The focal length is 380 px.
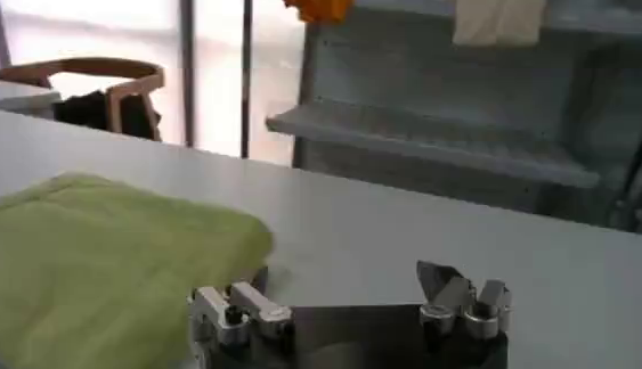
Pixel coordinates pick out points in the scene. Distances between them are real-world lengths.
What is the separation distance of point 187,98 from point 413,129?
1.21m

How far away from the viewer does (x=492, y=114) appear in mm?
1288

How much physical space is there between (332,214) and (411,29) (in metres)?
1.08

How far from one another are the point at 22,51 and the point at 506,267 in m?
2.94

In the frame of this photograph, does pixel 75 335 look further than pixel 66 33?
No

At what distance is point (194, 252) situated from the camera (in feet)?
1.06

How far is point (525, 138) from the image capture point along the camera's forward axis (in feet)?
3.80

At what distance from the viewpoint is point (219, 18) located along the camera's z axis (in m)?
1.79

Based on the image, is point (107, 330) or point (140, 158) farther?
point (140, 158)

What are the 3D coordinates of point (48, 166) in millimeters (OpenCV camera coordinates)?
(-344, -22, 488)

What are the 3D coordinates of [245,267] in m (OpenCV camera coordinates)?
(-0.061, 0.068, 0.311)

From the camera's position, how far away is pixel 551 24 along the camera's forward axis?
33.22 inches

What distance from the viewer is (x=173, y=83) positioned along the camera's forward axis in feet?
6.08

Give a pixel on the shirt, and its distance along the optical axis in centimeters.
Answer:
(92, 273), 29.6 centimeters

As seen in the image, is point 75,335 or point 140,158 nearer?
point 75,335

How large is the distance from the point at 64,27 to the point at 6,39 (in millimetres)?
489

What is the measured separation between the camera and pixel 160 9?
190.7cm

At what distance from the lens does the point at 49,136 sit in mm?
604
